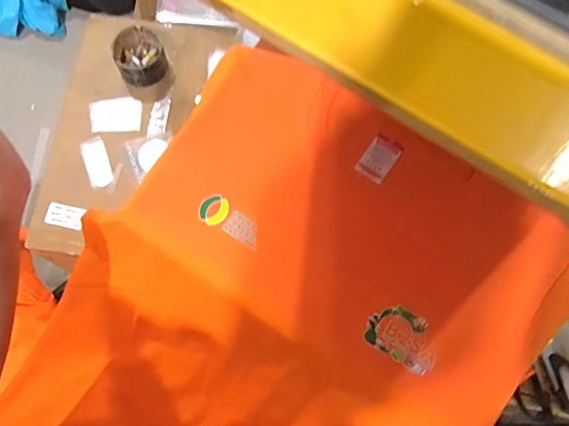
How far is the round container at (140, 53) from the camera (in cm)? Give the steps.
Edge pixels: (126, 28), (154, 85)
Real size ~ 10.5 cm
Size in the image = sqrt((154 - 126)**2 + (85 - 28)**2) = 64 px
Focal length ~ 430 px
Distance = focal length * real size / size in the image = 430 * 10.5 / 64 = 70.5 cm
